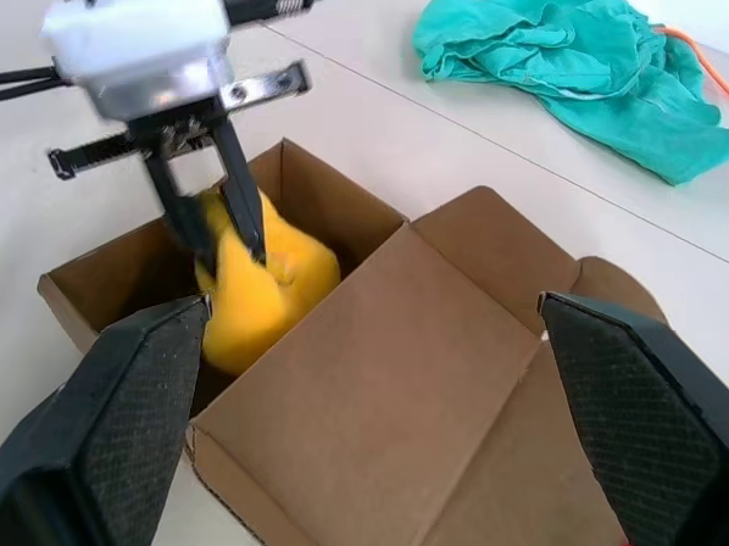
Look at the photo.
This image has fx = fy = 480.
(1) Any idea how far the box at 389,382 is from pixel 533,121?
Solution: 32.0 cm
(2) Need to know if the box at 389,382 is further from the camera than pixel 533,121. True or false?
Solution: false
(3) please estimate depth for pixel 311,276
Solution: 22.3 cm
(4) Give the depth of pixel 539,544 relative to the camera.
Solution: 19.7 cm
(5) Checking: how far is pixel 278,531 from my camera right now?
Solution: 16.1 cm
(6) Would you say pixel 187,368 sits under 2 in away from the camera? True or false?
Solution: false
